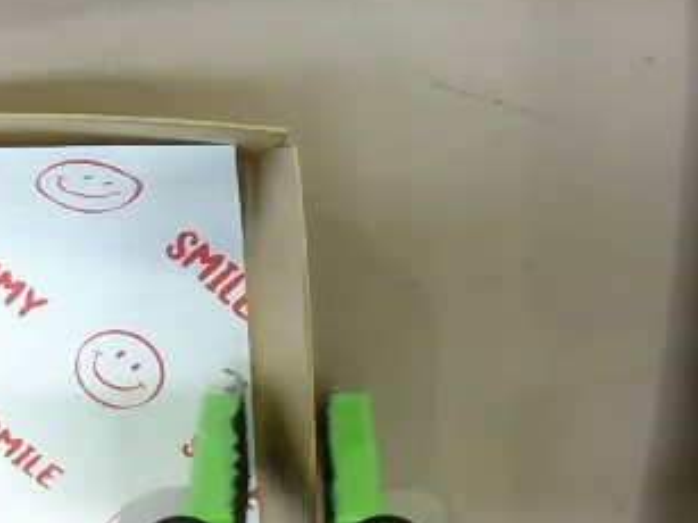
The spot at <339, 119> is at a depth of 5.7 in.
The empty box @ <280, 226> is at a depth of 5.5 in.
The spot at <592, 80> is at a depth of 5.6 in.
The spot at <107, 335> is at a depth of 6.0 in.
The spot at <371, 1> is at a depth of 5.4 in.
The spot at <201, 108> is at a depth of 5.6 in.
